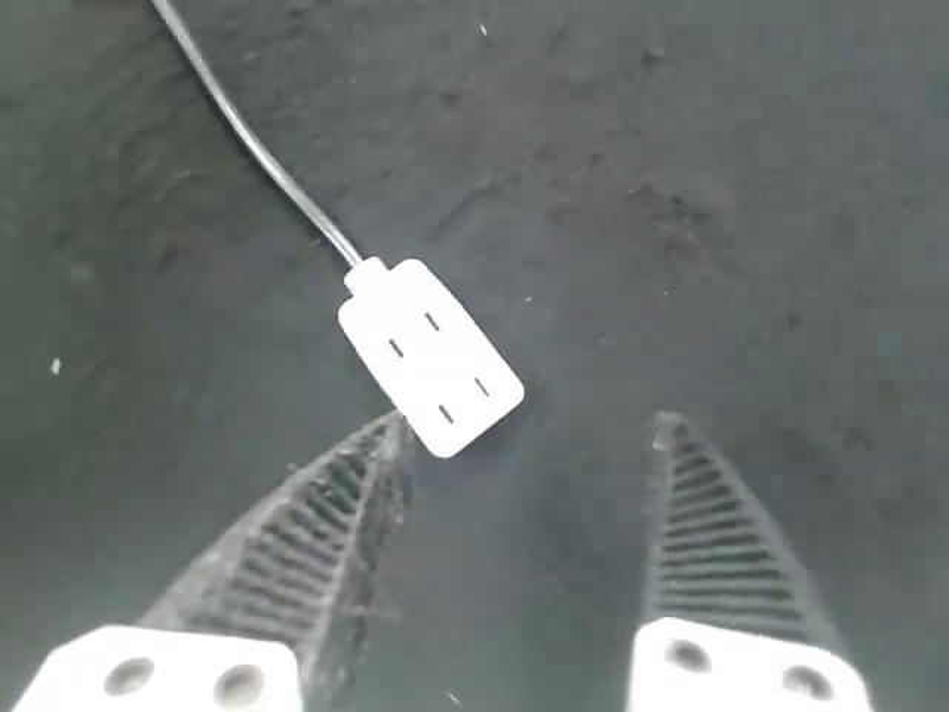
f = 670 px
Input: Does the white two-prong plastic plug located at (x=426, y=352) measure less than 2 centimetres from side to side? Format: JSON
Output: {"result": false}
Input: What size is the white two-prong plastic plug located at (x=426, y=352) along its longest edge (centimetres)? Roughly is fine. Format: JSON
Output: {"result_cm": 6}
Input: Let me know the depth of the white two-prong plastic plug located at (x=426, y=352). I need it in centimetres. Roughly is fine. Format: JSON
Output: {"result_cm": 19}
